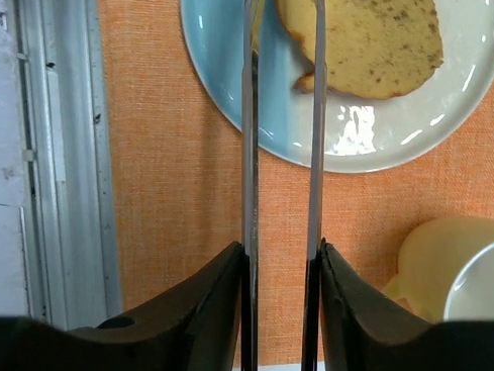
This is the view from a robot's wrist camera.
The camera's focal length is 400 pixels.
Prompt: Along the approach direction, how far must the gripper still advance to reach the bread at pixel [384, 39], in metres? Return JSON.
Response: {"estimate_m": 0.145}

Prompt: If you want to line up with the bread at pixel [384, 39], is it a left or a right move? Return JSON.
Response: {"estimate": "right"}

